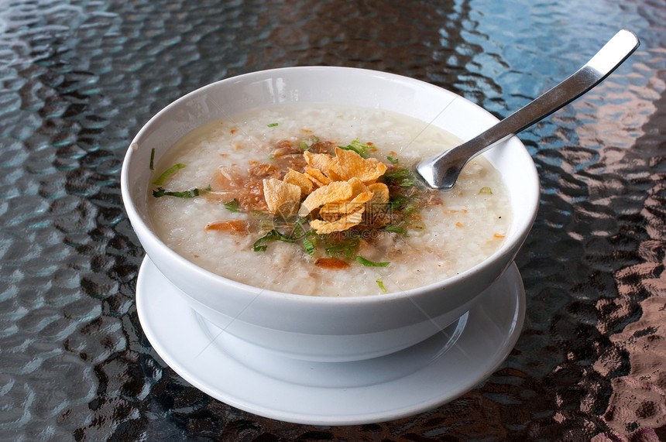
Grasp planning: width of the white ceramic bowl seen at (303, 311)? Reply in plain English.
In reality, the white ceramic bowl seen at (303, 311) is 144 mm wide.
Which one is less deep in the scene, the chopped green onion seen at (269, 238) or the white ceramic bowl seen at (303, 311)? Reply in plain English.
Comparing the chopped green onion seen at (269, 238) with the white ceramic bowl seen at (303, 311), the nearer to the camera is the white ceramic bowl.
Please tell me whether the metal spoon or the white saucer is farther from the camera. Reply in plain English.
Between the white saucer and the metal spoon, the one that lies farther from the camera is the metal spoon.
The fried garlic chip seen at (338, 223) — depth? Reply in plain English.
Along the camera's viewing axis, the fried garlic chip seen at (338, 223) is 347 mm out.
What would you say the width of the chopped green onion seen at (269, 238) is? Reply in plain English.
Edge to edge, the chopped green onion seen at (269, 238) spans 6 mm.
